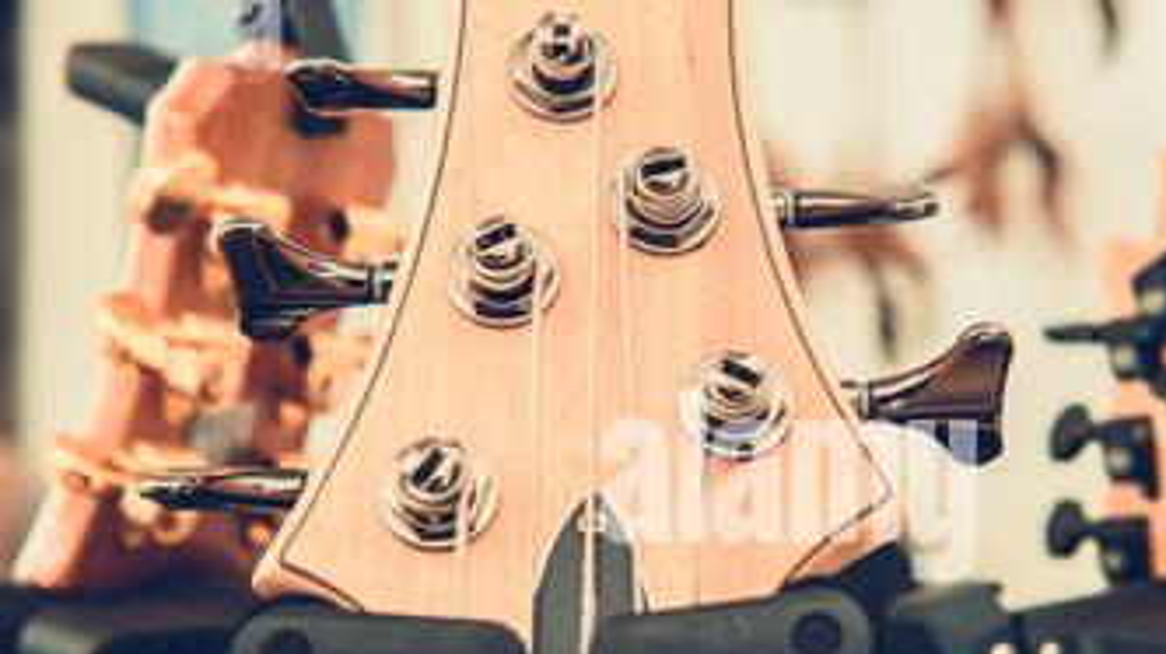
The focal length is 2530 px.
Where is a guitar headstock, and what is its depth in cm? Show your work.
Position in the image: (194, 327)
Opposite edges: (124, 578), (278, 82)
Size in pixels = sqrt((278 - 124)**2 + (578 - 82)**2) = 519 px
Physical size ~ 11.7 cm
Distance = focal length * physical size / size in pixels = 2530 * 11.7 / 519 = 57.0 cm
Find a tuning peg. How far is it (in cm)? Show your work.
Position in the image: (292, 281)
Opposite edges: (232, 271), (386, 295)
Size in pixels = sqrt((386 - 232)**2 + (295 - 271)**2) = 156 px
Physical size ~ 2.9 cm
Distance = focal length * physical size / size in pixels = 2530 * 2.9 / 156 = 47.0 cm
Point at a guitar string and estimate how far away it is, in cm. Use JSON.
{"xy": [590, 585], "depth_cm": 46.7}
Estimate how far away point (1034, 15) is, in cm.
69.3
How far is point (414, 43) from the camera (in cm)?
64.6
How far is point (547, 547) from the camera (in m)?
0.467
